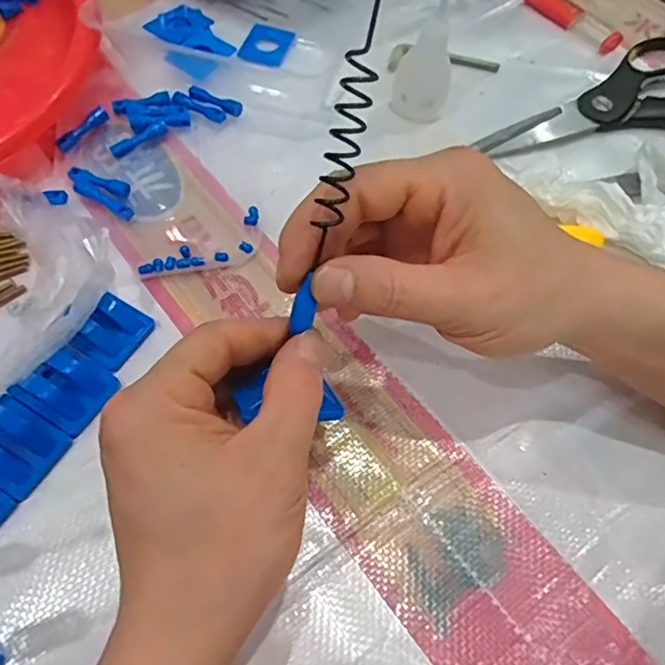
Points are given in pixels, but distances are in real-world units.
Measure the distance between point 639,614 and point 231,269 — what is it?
0.845 ft

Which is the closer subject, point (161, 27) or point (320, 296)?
point (320, 296)

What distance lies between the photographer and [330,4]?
0.398 m

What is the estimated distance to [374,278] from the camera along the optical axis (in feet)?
0.674

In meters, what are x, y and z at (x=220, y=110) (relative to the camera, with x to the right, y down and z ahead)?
(-0.073, -0.145, 0.362)

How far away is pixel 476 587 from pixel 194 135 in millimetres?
308

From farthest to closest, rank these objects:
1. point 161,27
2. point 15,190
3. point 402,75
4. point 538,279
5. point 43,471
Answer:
point 161,27 > point 402,75 > point 15,190 > point 43,471 > point 538,279

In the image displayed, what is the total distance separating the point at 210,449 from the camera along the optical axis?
0.176m

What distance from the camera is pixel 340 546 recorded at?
9.79 inches

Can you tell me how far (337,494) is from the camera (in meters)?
0.259

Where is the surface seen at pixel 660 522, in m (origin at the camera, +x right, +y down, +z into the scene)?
(0.154, 0.090, 0.261)

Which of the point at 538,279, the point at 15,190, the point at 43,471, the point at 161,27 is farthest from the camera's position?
the point at 161,27

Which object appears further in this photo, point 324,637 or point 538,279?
point 324,637

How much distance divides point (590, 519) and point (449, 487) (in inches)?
2.65

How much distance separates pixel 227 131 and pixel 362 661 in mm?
309

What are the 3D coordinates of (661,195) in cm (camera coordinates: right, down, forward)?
(20.2, -8.4, 34.1)

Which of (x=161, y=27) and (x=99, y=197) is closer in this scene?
(x=99, y=197)

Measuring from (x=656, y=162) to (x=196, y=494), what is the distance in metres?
0.333

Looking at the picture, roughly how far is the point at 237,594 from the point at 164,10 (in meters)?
0.414

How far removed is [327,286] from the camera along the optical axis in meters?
0.208

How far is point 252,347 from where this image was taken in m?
0.213

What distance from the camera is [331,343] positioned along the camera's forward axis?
295 millimetres

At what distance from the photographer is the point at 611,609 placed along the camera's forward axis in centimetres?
24.1
